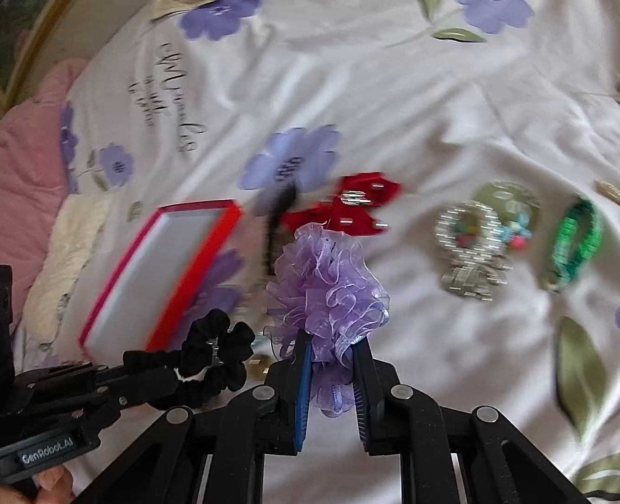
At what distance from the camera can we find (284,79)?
434 millimetres

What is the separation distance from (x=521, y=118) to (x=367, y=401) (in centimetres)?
38.9

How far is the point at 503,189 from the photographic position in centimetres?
21.7

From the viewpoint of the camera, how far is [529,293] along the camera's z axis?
164mm

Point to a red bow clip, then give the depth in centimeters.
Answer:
(349,211), 26.0 centimeters

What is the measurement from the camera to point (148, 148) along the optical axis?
0.569 meters

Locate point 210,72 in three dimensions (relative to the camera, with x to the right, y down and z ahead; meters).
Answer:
(-0.191, -0.339, 0.437)

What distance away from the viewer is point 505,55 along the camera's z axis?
0.301 metres

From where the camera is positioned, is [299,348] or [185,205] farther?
[185,205]

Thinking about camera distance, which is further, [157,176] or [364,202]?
[157,176]

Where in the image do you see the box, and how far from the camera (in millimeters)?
[161, 271], 394 millimeters

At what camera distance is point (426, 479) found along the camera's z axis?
0.041m

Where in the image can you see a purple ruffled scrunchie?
(327, 280)

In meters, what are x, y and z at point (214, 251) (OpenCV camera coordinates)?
(-0.123, -0.002, 0.353)

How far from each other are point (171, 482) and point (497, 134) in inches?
15.60

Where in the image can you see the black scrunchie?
(212,363)

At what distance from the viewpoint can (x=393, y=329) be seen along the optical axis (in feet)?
0.647

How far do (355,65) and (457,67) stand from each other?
0.167 meters

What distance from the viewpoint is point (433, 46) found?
349 mm

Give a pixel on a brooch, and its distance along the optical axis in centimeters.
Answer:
[470, 243], 20.1 centimeters

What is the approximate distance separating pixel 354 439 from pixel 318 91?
1.547 feet

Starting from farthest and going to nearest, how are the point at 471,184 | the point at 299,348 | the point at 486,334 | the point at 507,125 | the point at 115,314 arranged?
the point at 115,314, the point at 507,125, the point at 471,184, the point at 486,334, the point at 299,348

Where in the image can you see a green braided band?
(574, 243)
